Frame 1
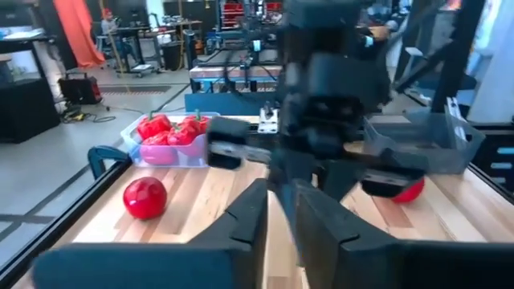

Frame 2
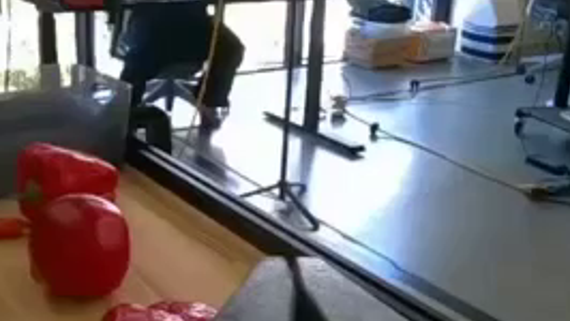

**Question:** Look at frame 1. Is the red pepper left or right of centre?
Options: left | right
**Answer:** left

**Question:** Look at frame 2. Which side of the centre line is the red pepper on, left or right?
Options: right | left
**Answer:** left

